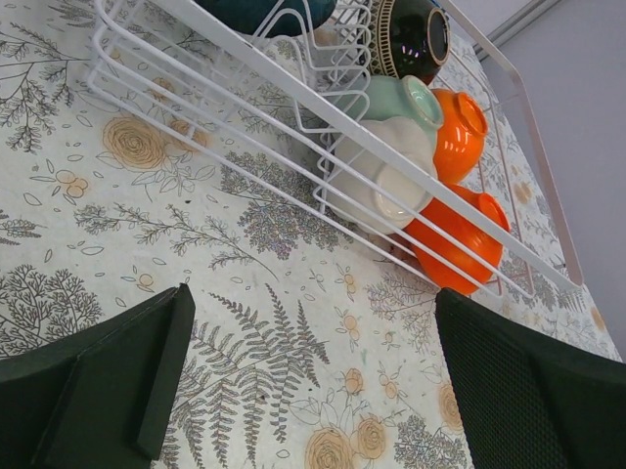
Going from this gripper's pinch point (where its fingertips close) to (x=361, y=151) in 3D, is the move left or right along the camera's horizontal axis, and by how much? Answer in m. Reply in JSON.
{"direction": "right", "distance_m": 0.036}

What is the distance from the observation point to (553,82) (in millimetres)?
798

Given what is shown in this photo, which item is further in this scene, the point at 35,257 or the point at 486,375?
the point at 35,257

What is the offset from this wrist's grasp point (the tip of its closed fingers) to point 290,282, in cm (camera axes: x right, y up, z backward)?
(-1.5, -1.5, -15.5)

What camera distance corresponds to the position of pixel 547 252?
2.147ft

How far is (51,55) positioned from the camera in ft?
0.85

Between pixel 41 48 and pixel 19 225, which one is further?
pixel 41 48

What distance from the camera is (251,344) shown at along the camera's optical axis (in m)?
0.26

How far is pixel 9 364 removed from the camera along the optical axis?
7.9cm

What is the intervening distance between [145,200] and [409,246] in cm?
24.3

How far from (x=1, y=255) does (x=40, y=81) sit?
0.368ft

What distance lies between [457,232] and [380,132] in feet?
0.36

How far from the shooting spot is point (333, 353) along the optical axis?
30.2 centimetres

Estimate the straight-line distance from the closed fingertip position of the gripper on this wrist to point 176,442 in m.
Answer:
0.13

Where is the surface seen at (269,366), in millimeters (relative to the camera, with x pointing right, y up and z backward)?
(-28, -84, -265)

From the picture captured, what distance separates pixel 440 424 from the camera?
0.34 m

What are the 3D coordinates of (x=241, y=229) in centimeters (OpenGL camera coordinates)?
(-5.1, 0.4, -29.7)

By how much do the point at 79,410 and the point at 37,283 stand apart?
0.15 metres

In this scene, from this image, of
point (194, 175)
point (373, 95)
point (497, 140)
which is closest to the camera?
point (194, 175)

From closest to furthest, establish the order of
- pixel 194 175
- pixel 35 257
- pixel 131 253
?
pixel 35 257 < pixel 131 253 < pixel 194 175

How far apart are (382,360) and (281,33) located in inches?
10.56

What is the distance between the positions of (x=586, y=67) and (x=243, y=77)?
2.305 ft

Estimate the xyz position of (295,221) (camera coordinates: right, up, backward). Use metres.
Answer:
(-0.014, 0.010, -0.333)

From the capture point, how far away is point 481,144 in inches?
18.25

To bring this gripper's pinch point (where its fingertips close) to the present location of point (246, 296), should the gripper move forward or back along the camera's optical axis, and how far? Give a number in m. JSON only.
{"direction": "forward", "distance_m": 0.128}

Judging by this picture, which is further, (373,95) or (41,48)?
(373,95)

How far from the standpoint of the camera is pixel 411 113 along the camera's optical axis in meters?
0.35
